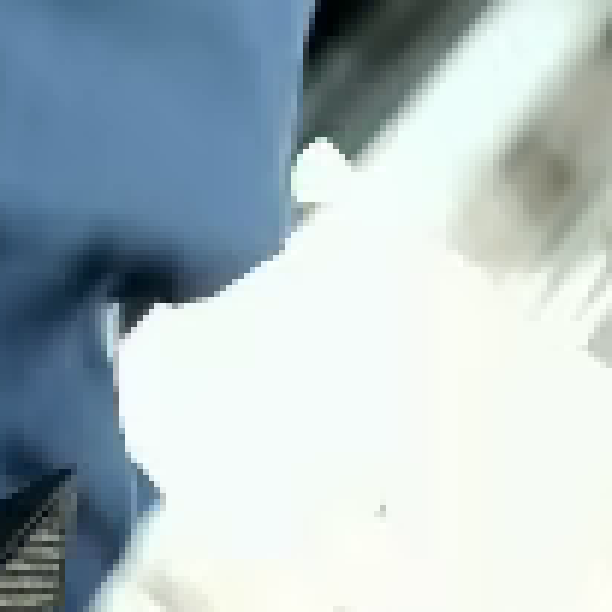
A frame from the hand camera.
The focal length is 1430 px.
distance from camera to the surface at (306, 216)?
Answer: roughly 41.5 centimetres
is the surface at (472, 561) more distant from the lens than the surface at (311, 68)
Answer: yes
What's the distance to the surface at (531, 258) from the camera position?
Answer: roughly 48.9 centimetres
Give me the range from the camera to the surface at (525, 169).
Answer: roughly 47.8 centimetres
Find the distance between the surface at (508, 127) and the camera.
Answer: roughly 46.3 centimetres
What is the depth value of the surface at (306, 395)?
Answer: roughly 42.8 centimetres
How far is it from the surface at (311, 68) over to the surface at (306, 216)?
Answer: roughly 4.6 centimetres
